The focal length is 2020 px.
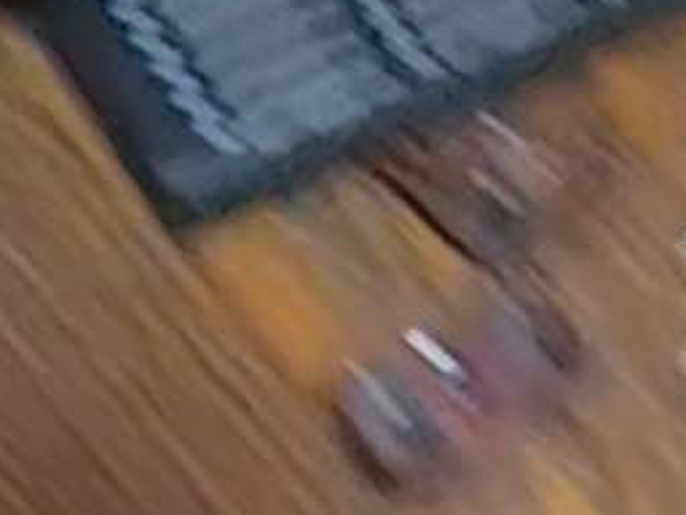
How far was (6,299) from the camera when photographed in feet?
1.02

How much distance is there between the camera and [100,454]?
0.30 meters

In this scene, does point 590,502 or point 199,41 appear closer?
point 590,502

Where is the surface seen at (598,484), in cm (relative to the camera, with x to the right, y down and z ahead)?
(3.7, 3.3, 29.3)

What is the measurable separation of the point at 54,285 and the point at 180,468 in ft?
0.12

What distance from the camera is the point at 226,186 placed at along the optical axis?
0.31m

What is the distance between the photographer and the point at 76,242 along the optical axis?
315mm

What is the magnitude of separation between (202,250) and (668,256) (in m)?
0.07

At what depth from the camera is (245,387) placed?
30.3cm

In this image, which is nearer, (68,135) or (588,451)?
(588,451)

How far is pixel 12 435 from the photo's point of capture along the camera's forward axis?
302mm

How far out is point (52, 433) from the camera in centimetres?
30.2

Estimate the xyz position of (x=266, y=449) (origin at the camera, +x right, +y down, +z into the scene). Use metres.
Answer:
(-0.011, 0.028, 0.298)

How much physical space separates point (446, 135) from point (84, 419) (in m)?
0.07

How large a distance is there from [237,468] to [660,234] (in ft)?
0.25

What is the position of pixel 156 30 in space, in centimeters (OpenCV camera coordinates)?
(-2.9, -3.6, 32.1)

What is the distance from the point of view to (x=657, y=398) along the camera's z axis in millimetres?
302

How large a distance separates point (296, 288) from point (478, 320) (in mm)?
28

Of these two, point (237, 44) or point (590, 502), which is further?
point (237, 44)

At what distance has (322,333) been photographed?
0.996 feet

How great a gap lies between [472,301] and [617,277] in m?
0.02
